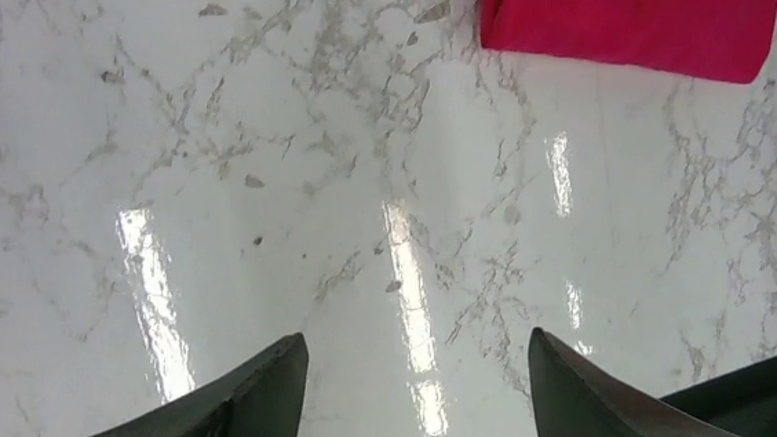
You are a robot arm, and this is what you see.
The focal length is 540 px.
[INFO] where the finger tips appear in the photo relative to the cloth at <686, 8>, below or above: below
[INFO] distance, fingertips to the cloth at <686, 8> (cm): 33
